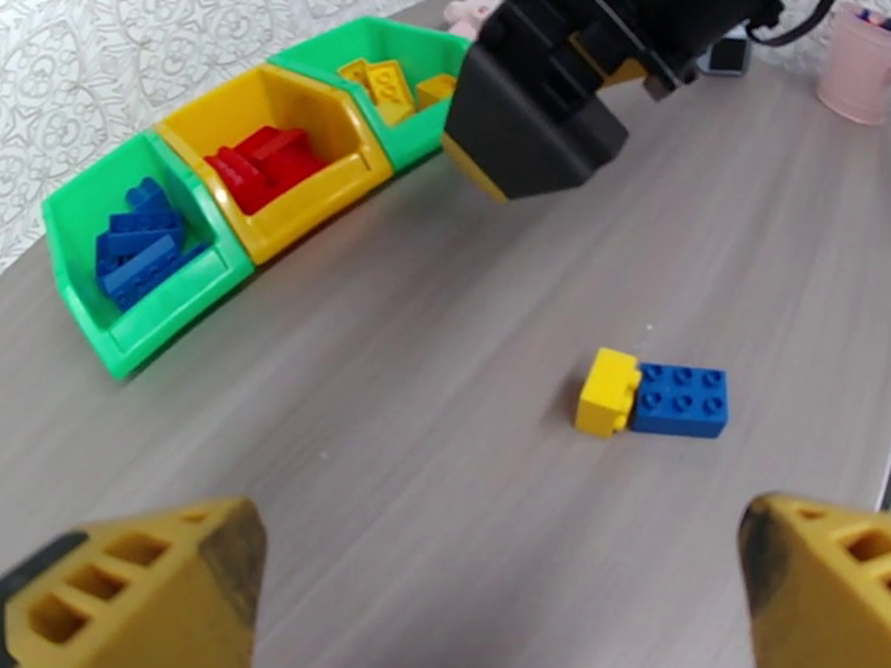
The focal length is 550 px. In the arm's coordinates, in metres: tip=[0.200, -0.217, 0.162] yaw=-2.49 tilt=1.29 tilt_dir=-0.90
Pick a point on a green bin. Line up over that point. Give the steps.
Green bin: pixel (125, 337)
Where the gripper would land: (511, 637)
Error right in the picture ≈ -0.230 m
Error up in the picture ≈ 0.139 m
Picture right, in the arm's axes = (cos(yaw), sin(yaw)) = (cos(-2.49), sin(-2.49)) = (-0.795, -0.606)
Picture up, in the arm's axes = (-sin(yaw), cos(yaw)) = (0.606, -0.795)
Move = error right × picture right + error up × picture up = -0.230 × (-0.795, -0.606) + 0.139 × (0.606, -0.795) = (0.267, 0.029) m
New position = tip + move = (0.200, -0.217) + (0.267, 0.029) = (0.467, -0.188) m
Length of the move = √(0.267² + 0.029²) = 0.269 m
Lined up before the move (within 0.02 m)? 0.269 ≥ 0.02, so no
